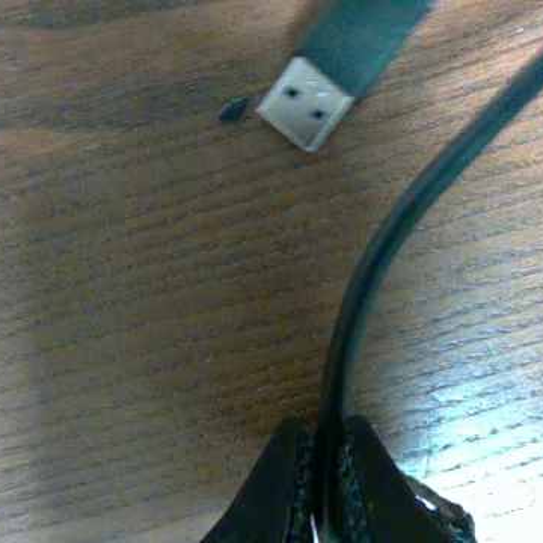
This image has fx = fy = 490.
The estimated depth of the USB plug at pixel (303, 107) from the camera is 3.7 inches.
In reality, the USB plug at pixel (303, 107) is 0.5 inches wide.
